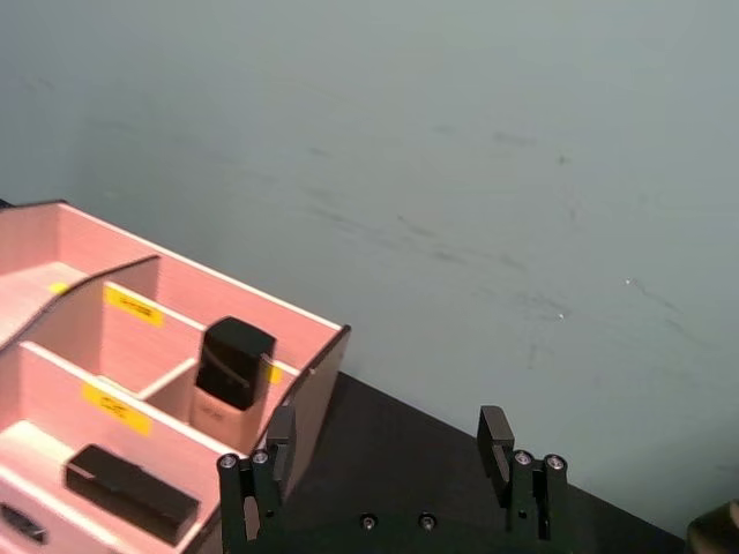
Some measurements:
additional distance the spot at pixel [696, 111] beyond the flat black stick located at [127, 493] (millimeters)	97
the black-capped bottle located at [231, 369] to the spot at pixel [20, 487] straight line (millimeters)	107
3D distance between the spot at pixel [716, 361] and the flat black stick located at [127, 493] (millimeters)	458
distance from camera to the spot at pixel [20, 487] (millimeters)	208
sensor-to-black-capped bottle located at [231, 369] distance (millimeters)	261
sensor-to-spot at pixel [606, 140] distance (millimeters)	370
